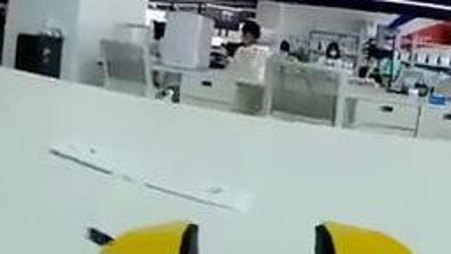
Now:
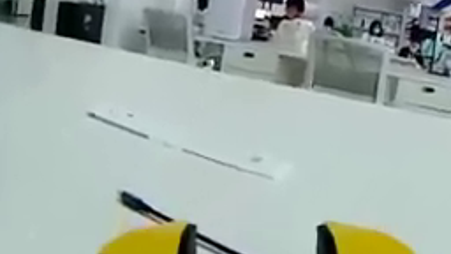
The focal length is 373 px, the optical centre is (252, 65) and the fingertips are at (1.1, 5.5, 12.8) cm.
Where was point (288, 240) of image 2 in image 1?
out of view
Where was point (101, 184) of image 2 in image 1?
[68, 220]
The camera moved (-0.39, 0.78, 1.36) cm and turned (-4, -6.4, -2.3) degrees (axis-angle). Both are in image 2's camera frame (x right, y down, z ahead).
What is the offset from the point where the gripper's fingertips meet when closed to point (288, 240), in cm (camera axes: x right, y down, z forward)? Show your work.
Same point in image 1: out of view, so can't triangulate
Estimated depth ≈ 27.4 cm
Right of the camera ≈ 2.8 cm
Down from the camera ≈ 14.0 cm
Offset = (right, down, depth) − fingertips = (2.8, 14.0, 27.4) − (1.1, 5.5, 12.8) = (1.7, 8.5, 14.6) cm
Between the fingers? no
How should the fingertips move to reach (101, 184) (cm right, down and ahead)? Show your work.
Same point in image 1: (68, 220)
Lens distortion: too large to triangulate
Estimated depth ≈ 31.5 cm
Right of the camera ≈ -14.1 cm
Down from the camera ≈ 11.1 cm
Offset = (right, down, depth) − fingertips = (-14.1, 11.1, 31.5) − (1.1, 5.5, 12.8) = (-15.2, 5.6, 18.7) cm
Between the fingers? no
